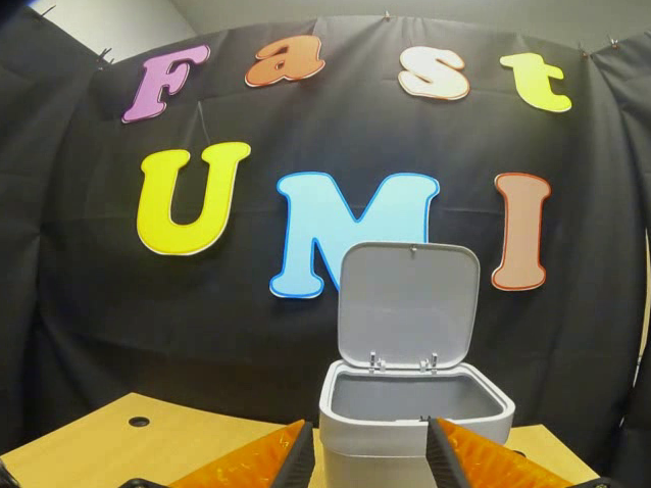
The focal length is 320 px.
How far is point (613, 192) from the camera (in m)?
0.634
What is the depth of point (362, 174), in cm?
65.4
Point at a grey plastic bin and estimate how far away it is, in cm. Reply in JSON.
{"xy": [400, 381], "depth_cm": 45.4}
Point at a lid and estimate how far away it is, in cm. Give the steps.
Pixel: (409, 282)
Edge pixels: (339, 303), (476, 307)
Size in the image = sqrt((476 - 339)^2 + (307 - 303)^2) = 137 px
True size ≈ 19.2 cm
Distance from the camera = focal length * true size / size in the image = 320 * 19.2 / 137 = 44.8 cm
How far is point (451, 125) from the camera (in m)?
0.650
